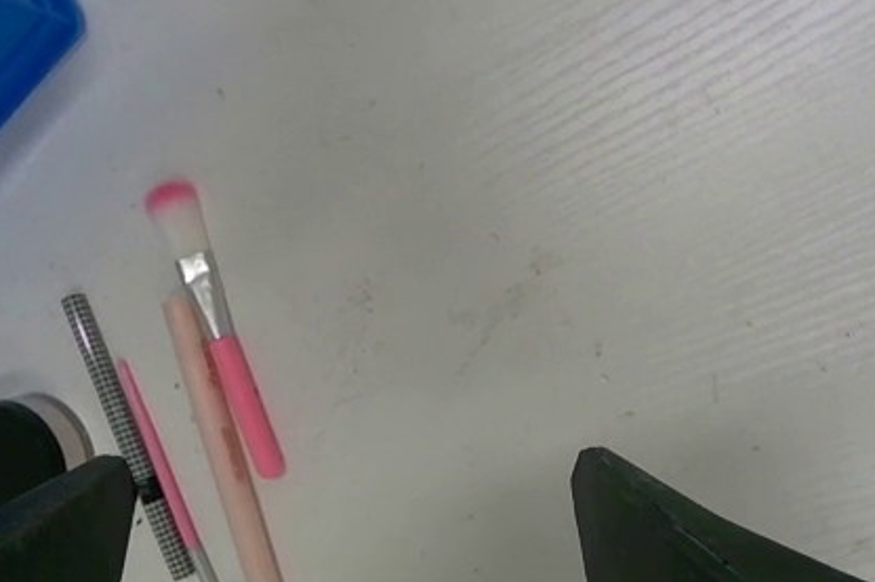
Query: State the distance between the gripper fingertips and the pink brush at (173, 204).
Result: 8.3 in.
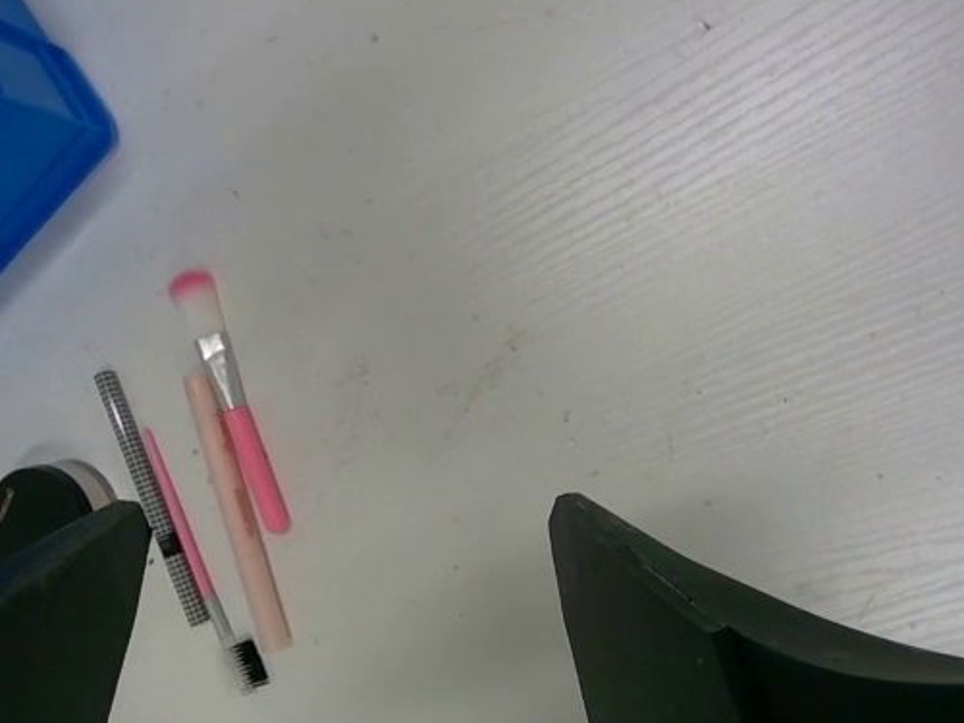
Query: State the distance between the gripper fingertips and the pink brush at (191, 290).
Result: 8.8 in.
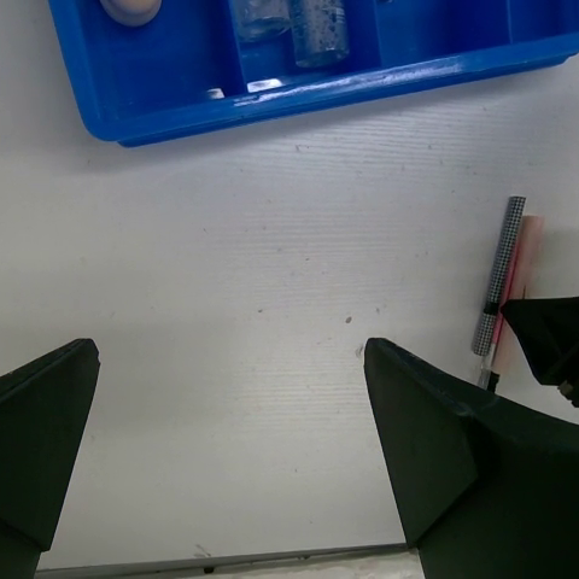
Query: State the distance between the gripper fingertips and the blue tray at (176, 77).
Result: 9.5 in.
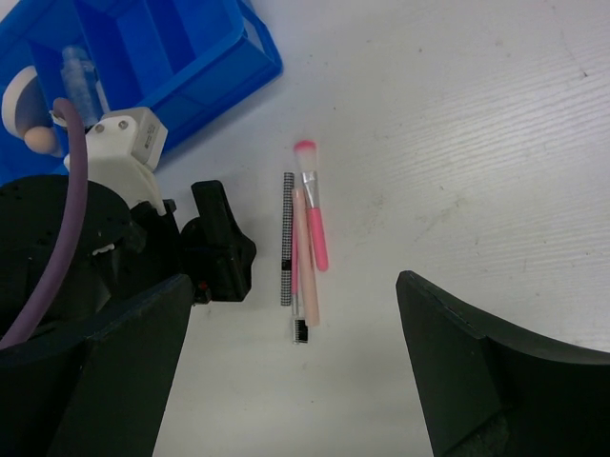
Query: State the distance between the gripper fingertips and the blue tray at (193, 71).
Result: 9.4 in.
